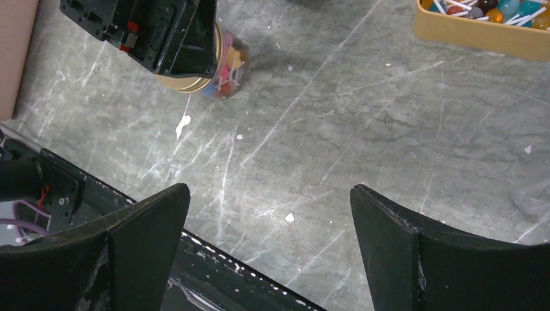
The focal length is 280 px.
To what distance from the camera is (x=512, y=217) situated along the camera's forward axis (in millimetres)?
231

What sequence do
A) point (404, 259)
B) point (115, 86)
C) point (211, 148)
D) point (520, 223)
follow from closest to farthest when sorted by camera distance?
point (404, 259)
point (520, 223)
point (211, 148)
point (115, 86)

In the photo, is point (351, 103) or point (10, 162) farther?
point (10, 162)

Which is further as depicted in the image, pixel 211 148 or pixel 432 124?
pixel 211 148

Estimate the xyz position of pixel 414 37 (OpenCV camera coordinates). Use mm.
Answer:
(124, -108, 258)

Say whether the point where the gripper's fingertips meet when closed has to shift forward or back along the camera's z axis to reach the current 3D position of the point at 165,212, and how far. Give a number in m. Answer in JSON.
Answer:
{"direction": "back", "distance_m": 0.028}

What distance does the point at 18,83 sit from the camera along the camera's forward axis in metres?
0.466

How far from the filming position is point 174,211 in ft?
0.432

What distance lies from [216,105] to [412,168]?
223mm

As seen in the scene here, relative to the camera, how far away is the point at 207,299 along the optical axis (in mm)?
336

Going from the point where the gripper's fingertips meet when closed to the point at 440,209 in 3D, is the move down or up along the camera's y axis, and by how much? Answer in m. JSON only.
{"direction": "down", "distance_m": 0.031}

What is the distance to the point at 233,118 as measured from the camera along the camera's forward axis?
0.326m

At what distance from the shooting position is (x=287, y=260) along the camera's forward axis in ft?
0.991

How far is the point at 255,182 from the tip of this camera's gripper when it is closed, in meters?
0.168

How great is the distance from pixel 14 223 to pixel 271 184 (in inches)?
17.48

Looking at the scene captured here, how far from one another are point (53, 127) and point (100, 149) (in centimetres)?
11.4

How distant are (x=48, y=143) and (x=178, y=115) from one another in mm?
266

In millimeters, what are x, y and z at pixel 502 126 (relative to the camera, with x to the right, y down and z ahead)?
(186, -23, 234)

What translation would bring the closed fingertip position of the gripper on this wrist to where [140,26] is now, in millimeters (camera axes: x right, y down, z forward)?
(-86, -103, 35)

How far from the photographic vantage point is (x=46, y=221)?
441 mm

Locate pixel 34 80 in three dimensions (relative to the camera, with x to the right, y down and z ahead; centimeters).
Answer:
(-40.9, -12.4, 46.3)

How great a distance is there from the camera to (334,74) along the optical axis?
0.932ft

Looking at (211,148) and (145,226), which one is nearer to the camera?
(145,226)

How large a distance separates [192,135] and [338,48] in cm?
19.8

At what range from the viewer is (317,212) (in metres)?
0.290

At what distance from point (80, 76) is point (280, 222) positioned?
0.376m

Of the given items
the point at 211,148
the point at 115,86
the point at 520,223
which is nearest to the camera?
the point at 520,223
